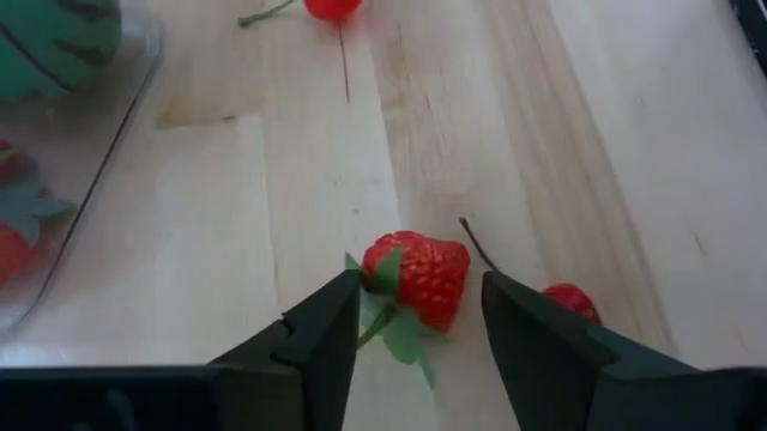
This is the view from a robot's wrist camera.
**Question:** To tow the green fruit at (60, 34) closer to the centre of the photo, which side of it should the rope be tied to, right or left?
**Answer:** right

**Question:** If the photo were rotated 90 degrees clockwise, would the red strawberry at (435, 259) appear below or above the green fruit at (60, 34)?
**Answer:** below

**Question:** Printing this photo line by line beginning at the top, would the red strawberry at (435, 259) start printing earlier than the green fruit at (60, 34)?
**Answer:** no

